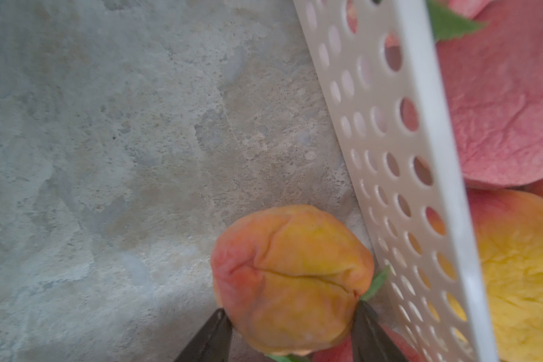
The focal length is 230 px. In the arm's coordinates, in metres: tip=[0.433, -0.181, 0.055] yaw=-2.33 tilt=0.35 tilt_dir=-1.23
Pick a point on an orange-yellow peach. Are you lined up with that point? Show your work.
Orange-yellow peach: at (292, 266)
Spot straight below the gripper: (295, 314)
Error right in the image ~ -0.002 m
Error up in the image ~ 0.024 m
Image right, in the arm's axes = (cos(yaw), sin(yaw)) = (cos(-2.33), sin(-2.33)) = (-0.688, -0.725)
Image up, in the arm's axes = (-sin(yaw), cos(yaw)) = (0.725, -0.688)
Move = error right * image right + error up * image up = -0.002 * (-0.688, -0.725) + 0.024 * (0.725, -0.688) = (0.019, -0.015) m
New position = tip + move = (0.433, -0.181) + (0.019, -0.015) = (0.452, -0.196) m
Length of the move = sqrt(0.019**2 + (-0.015)**2) = 0.024 m
Lined up (within 0.02 m)? 0.024 >= 0.02, so no
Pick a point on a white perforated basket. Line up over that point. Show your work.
White perforated basket: at (402, 162)
Spot straight below the gripper: (295, 314)
Error right in the image ~ 0.027 m
Error up in the image ~ 0.060 m
Image right, in the arm's axes = (cos(yaw), sin(yaw)) = (cos(-2.33), sin(-2.33)) = (-0.688, -0.725)
Image up, in the arm's axes = (-sin(yaw), cos(yaw)) = (0.725, -0.688)
Move = error right * image right + error up * image up = 0.027 * (-0.688, -0.725) + 0.060 * (0.725, -0.688) = (0.025, -0.061) m
New position = tip + move = (0.433, -0.181) + (0.025, -0.061) = (0.458, -0.242) m
Length of the move = sqrt(0.025**2 + (-0.061)**2) = 0.066 m
Lined up before the move (within 0.02 m)? 0.066 >= 0.02, so no
